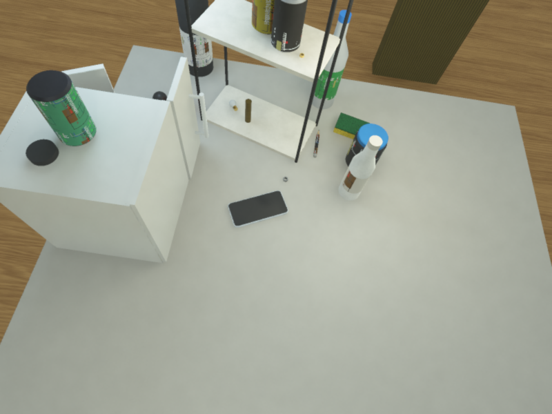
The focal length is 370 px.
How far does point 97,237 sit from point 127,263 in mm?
123

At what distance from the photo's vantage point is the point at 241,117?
1106mm

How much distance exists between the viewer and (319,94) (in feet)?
3.656

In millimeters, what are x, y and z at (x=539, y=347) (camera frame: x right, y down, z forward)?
(630, 336, 884)

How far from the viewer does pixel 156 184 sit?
28.68 inches

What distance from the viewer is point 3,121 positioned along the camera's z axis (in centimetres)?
188.2

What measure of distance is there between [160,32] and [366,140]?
1.849 m

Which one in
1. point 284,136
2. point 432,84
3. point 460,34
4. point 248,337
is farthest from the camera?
point 432,84

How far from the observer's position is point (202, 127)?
109.1cm

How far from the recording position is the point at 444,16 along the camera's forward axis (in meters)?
1.888

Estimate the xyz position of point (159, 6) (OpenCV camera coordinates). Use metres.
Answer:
(-0.753, -1.291, 2.379)

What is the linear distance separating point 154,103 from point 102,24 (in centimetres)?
196.1

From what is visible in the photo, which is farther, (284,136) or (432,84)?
(432,84)

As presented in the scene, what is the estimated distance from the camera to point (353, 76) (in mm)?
2245

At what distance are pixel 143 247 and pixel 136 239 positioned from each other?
0.048 metres

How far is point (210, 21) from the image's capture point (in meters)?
0.842

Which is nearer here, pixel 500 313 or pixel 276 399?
pixel 276 399
